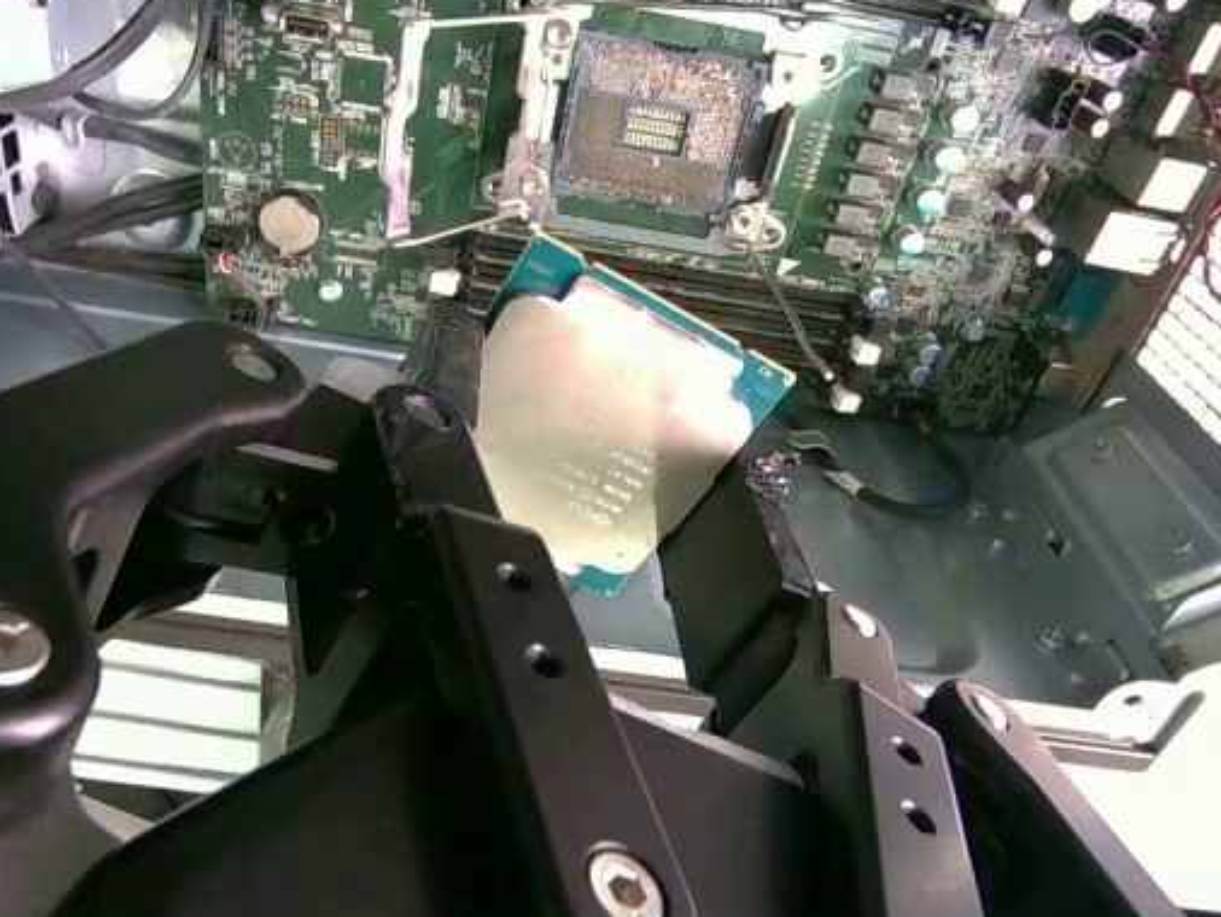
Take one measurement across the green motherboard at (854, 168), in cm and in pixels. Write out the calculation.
Physical size ≈ 30.8 cm
Edges: (206, 168), (1210, 168)
Size in pixels = 1210 - 206 = 1004 px
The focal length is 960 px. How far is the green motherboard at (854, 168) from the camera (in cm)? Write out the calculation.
Depth = focal length × physical size / size in pixels = 960 × 30.8 / 1004 = 29.5 cm
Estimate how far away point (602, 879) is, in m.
0.063
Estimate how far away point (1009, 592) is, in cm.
29.2
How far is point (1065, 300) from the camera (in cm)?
32.7
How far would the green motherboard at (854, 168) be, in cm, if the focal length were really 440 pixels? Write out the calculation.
Depth = focal length × physical size / size in pixels = 440 × 30.8 / 1004 = 13.5 cm
